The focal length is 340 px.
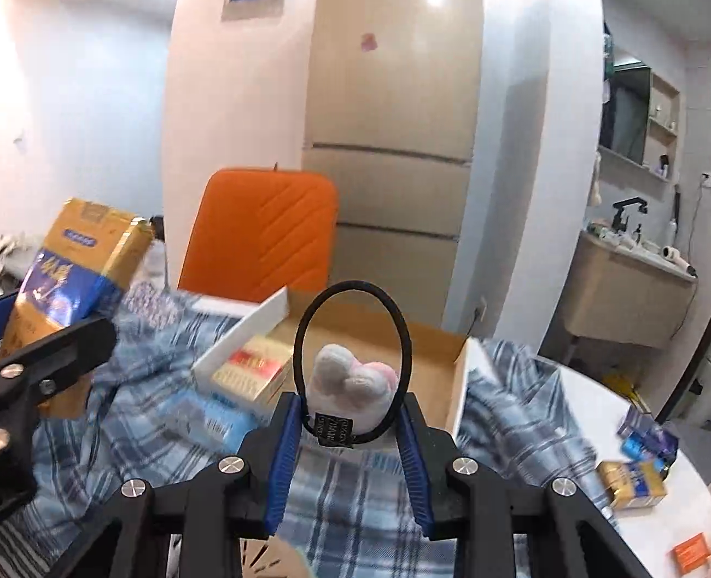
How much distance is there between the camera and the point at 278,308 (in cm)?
41.3

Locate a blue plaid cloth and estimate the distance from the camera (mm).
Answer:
(348, 498), 222 mm

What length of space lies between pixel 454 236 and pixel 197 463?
3.176 ft

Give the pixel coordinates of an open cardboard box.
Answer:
(457,377)

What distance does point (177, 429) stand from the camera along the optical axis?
245 mm

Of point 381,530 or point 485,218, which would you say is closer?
point 381,530

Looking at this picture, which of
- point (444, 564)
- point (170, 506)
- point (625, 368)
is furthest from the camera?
point (625, 368)

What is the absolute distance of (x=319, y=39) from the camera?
81.0 cm

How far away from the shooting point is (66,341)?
2.98 inches

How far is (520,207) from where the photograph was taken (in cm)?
110.5

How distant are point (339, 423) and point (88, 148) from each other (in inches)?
123.36

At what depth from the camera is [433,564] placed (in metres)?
0.169

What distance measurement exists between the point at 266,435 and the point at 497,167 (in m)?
1.568

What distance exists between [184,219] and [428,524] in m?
1.880

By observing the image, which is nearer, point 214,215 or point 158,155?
point 214,215

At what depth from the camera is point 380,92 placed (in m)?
0.869

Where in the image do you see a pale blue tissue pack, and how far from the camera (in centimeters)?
[205,415], 24.0 centimeters

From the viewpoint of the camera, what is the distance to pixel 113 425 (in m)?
0.219

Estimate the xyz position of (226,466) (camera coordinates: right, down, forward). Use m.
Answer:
(-0.032, 0.043, 0.070)

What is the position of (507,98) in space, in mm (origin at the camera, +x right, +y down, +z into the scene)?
(682, -872, 1229)
